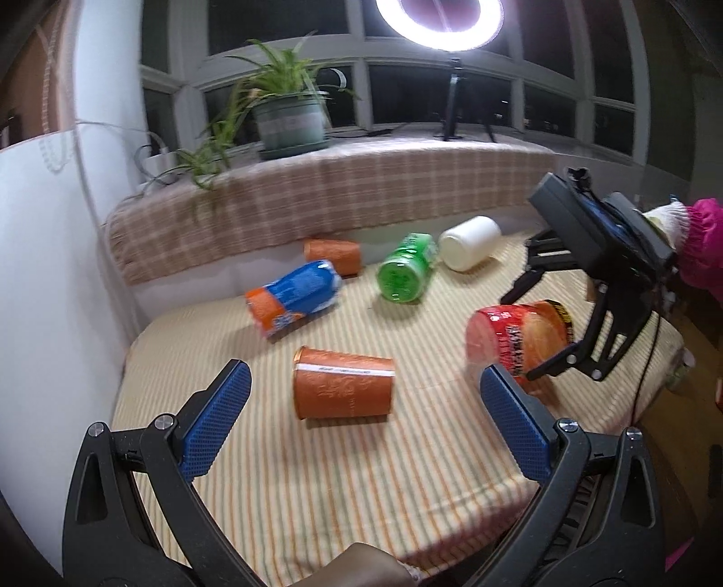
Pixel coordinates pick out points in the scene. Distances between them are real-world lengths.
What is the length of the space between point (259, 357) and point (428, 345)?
0.672 ft

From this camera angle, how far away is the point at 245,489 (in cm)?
18.1

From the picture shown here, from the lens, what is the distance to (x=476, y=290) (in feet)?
1.28

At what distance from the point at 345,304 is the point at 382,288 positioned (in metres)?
0.06

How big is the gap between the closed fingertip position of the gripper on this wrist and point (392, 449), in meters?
0.14

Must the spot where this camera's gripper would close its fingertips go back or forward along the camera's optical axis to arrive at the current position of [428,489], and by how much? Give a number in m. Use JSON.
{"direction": "forward", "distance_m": 0.047}

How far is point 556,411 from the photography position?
0.21 metres

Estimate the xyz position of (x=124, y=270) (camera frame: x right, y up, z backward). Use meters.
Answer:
(-0.424, 0.028, -0.360)

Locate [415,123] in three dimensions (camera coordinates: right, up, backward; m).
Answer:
(0.229, 0.723, -1.074)

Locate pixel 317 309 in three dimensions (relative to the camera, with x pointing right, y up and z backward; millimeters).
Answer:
(-61, -30, -367)

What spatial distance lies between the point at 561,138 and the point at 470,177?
5.067 ft

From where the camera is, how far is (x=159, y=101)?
1.952ft

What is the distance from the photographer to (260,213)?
39.7 cm

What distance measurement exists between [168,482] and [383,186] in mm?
445

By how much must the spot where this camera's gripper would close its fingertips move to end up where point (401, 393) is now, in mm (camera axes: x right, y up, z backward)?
(38, -72, -133)

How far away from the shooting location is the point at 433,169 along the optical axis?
432 mm

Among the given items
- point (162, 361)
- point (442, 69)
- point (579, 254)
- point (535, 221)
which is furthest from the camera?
point (442, 69)

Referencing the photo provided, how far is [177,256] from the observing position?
0.39 metres

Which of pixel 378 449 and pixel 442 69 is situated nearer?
pixel 378 449

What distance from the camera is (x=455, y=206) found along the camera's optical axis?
18.92 inches

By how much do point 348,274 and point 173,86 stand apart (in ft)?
3.13

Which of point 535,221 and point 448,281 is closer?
point 448,281

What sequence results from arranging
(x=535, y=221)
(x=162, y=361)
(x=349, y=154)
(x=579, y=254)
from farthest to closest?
(x=535, y=221), (x=349, y=154), (x=162, y=361), (x=579, y=254)

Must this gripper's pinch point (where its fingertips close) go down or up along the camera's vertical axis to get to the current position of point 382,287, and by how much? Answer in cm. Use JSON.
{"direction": "up", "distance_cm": 3.3}

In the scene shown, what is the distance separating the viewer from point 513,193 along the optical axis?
0.50m

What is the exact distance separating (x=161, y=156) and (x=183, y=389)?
0.51 m

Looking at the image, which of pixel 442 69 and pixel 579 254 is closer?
pixel 579 254
